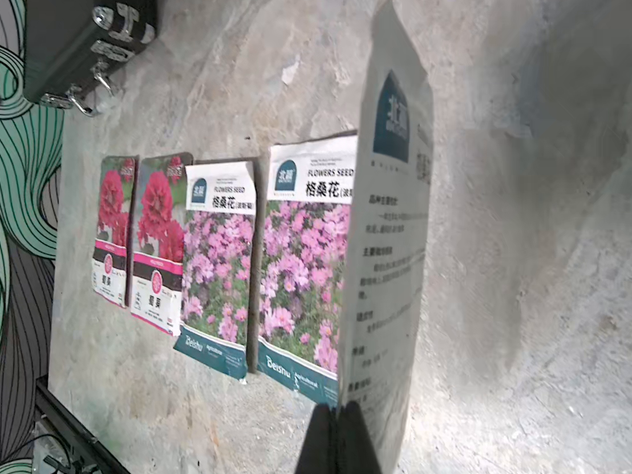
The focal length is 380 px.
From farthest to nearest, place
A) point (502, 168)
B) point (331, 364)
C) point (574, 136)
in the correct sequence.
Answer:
point (331, 364), point (502, 168), point (574, 136)

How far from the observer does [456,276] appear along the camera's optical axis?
0.715 ft

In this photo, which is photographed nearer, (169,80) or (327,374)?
(327,374)

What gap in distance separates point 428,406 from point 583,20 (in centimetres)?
20.7

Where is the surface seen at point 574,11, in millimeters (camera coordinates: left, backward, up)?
(-128, -177, 104)

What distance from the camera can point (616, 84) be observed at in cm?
16.8

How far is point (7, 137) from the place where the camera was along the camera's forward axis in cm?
64.4

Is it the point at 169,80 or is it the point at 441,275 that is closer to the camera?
the point at 441,275

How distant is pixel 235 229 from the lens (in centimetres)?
33.6

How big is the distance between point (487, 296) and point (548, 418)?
0.06 m

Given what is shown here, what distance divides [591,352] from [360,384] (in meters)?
0.14

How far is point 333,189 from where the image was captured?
0.27m

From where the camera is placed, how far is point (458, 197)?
216mm

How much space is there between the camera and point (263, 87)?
325 millimetres

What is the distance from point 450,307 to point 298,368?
0.12 m

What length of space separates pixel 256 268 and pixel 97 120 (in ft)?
1.30

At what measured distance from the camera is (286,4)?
0.31m

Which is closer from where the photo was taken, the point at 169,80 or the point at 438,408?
the point at 438,408

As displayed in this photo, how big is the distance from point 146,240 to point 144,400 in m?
0.17

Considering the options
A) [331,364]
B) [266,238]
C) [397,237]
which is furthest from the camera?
[266,238]

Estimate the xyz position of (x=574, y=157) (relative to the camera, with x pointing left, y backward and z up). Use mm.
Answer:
(-125, -180, 36)

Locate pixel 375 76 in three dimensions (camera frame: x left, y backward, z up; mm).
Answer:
(-15, -95, 38)

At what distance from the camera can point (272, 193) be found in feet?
1.02
